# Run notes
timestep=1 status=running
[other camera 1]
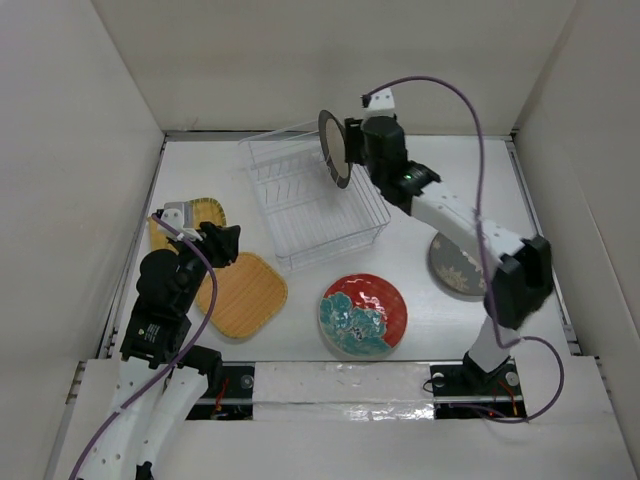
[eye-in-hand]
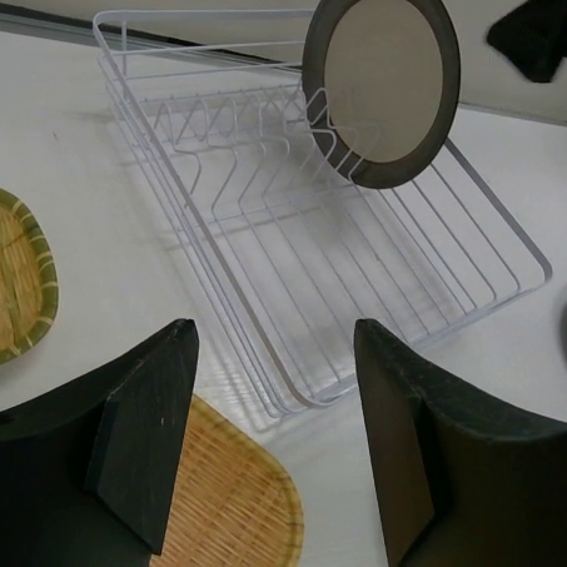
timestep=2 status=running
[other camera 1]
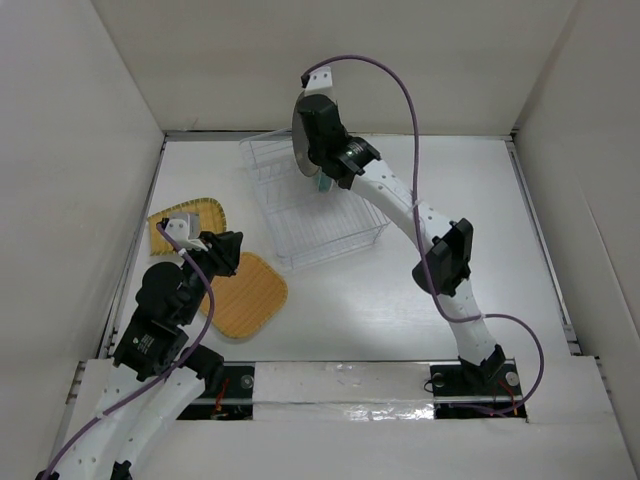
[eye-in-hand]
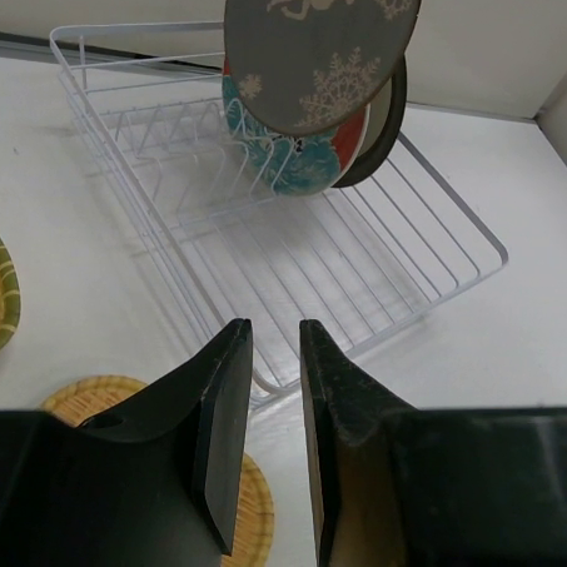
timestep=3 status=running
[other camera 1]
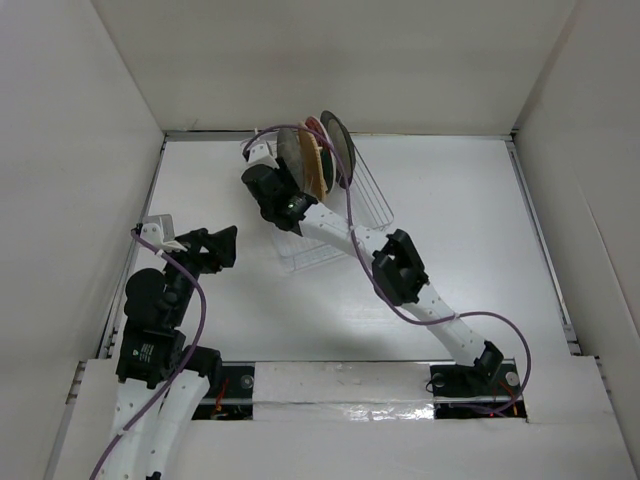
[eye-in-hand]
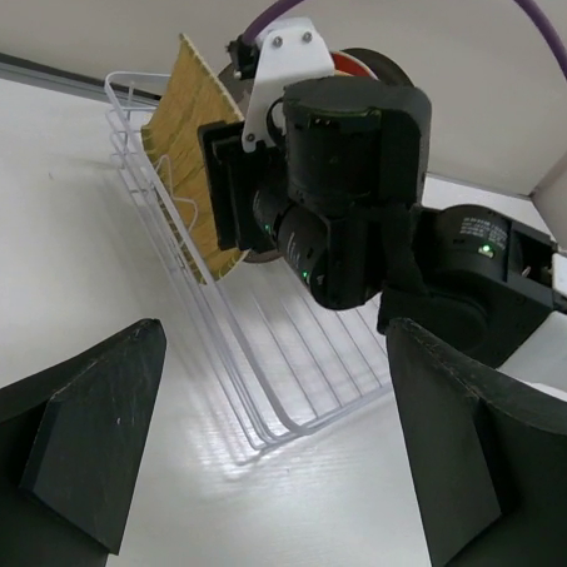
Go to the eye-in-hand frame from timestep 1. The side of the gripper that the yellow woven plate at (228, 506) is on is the left.
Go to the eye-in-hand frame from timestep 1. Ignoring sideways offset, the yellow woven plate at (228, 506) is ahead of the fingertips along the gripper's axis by 1.1 cm.
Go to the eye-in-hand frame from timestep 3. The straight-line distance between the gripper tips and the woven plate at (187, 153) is 35.8 cm.
